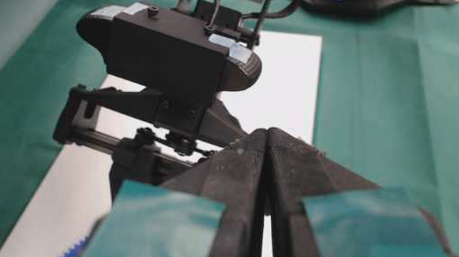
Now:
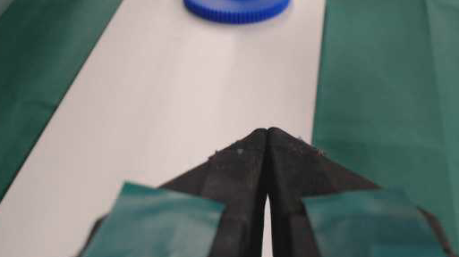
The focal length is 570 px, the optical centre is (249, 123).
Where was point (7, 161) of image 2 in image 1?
[11, 201]
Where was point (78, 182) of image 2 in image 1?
[80, 222]
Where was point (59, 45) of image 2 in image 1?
[63, 89]
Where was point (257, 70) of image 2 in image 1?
[254, 113]
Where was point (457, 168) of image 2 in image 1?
[449, 209]
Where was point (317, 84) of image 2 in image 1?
[312, 127]
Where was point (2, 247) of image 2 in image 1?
out of view
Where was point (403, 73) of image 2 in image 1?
[396, 116]
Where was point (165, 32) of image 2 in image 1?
hidden
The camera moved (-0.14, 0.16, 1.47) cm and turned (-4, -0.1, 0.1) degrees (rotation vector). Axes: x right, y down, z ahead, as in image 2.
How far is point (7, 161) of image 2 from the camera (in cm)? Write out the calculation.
Match in image 1: (11, 201)
Lens distortion: small
With the camera's turn undone = (11, 201) rotated by (4, 0.1, -0.1) degrees = (14, 161)
Disparity in x = 14 − 7 = 7 px, too small to triangulate
Depth by eye ≈ 41.7 cm
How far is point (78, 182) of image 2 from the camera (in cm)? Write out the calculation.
Match in image 1: (80, 222)
Lens distortion: small
With the camera's turn undone = (80, 222) rotated by (4, 0.1, -0.1) degrees = (83, 182)
Disparity in x = 83 − 78 = 5 px, too small to triangulate
Depth by eye ≈ 40.2 cm
